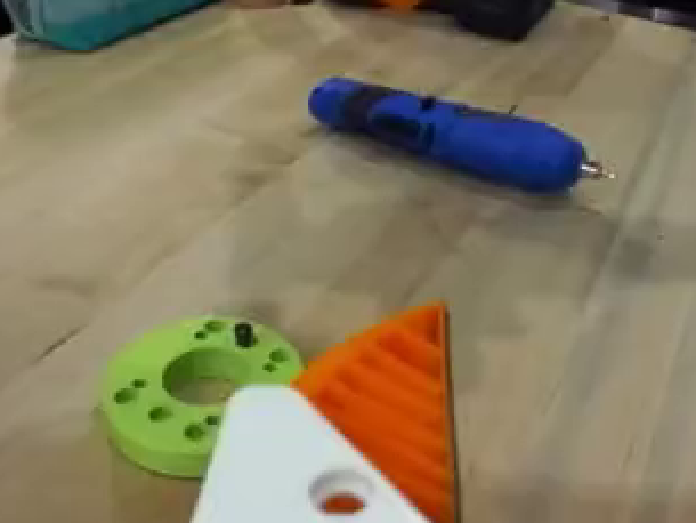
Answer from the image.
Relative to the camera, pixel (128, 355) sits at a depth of 38.9cm.
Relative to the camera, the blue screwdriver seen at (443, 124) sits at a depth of 57.7cm.
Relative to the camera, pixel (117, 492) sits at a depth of 34.8cm.
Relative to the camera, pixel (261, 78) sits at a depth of 71.0cm.
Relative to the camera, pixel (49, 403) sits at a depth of 38.9cm.
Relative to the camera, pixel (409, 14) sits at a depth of 86.5cm.
